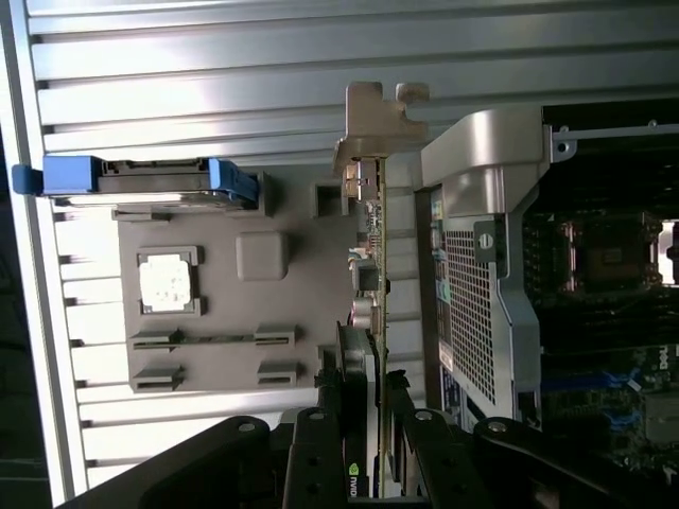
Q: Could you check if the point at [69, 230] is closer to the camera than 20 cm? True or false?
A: false
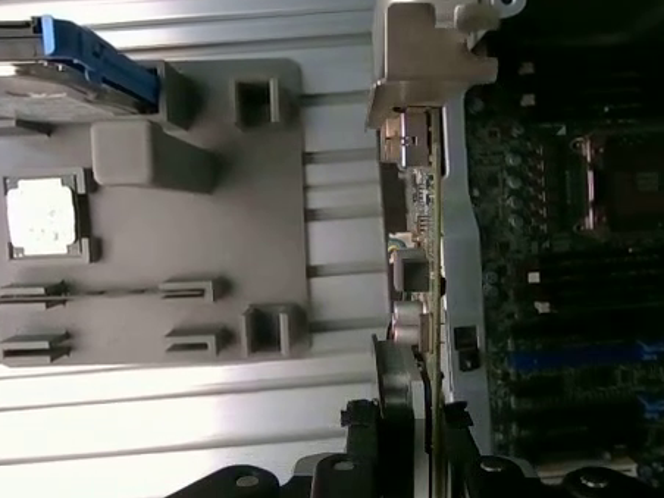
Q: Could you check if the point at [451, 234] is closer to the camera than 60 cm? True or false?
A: true
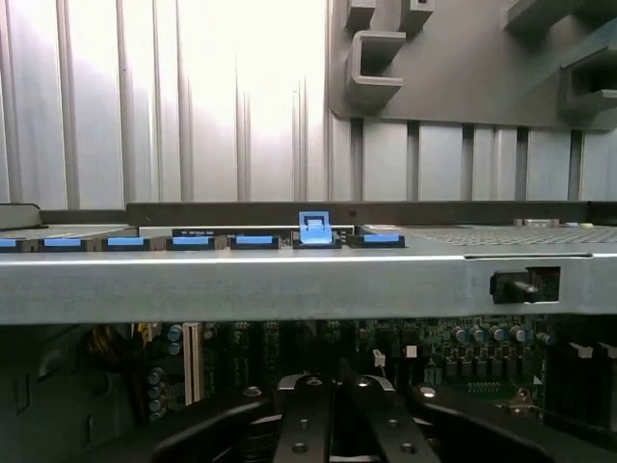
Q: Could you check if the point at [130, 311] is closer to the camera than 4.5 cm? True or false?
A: false
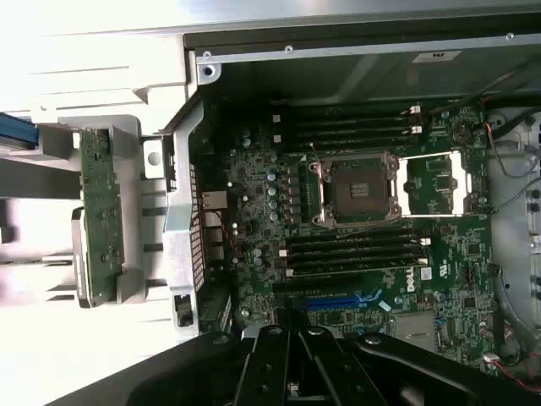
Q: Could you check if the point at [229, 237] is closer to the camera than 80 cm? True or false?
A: true
